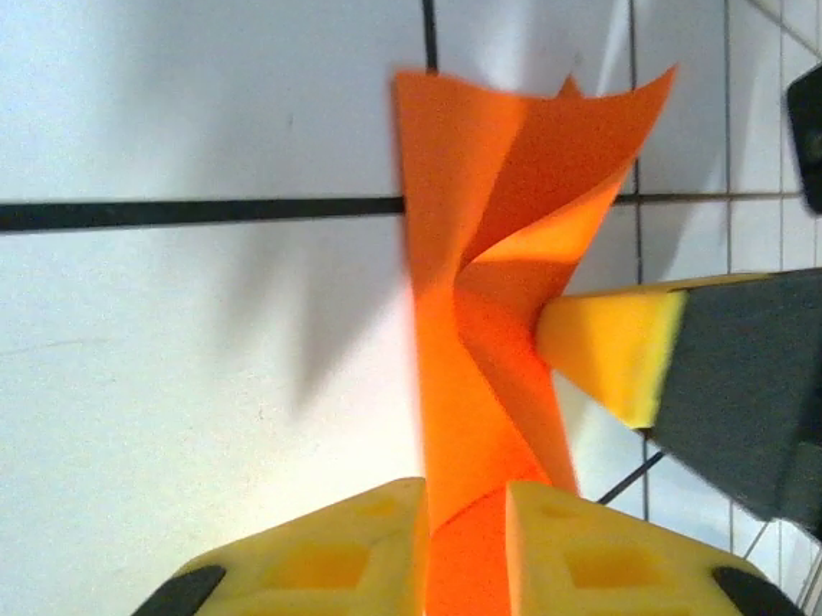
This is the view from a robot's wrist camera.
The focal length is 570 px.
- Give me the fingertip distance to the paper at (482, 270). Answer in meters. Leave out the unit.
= 0.059
